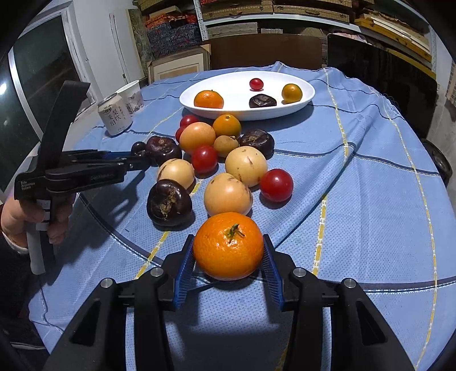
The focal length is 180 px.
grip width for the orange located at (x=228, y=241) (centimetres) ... 4.4
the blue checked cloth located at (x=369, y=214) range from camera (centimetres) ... 13.1
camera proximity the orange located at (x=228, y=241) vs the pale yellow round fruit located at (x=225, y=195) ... orange
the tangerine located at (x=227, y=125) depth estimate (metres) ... 0.201
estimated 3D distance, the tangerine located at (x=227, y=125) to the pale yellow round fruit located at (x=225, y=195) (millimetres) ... 108
